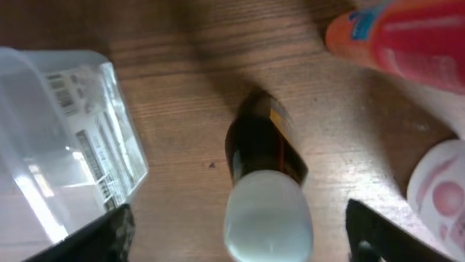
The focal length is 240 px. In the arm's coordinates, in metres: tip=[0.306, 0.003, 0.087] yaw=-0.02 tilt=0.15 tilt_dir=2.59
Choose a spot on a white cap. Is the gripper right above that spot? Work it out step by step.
White cap: pixel (269, 230)
Spot straight below the gripper: (229, 216)
Gap right in the image ≈ 0.015 m
Gap up in the image ≈ 0.012 m, ignoring height (the point only appears below the landing spot because of the viewpoint)
Image right, in the arm's axes = (cos(yaw), sin(yaw)) = (cos(-0.02), sin(-0.02)) = (1.000, -0.020)
Image up, in the arm's axes = (-sin(yaw), cos(yaw)) = (0.020, 1.000)
Move = gap right × image right + gap up × image up = 0.015 × (1.000, -0.020) + 0.012 × (0.020, 1.000) = (0.015, 0.012) m
Target = tip + move = (0.306, 0.003) + (0.015, 0.012) = (0.321, 0.015) m
Length of the move = √(0.015² + 0.012²) = 0.019 m
Lined up (within 0.02 m)? 0.019 < 0.02, so yes
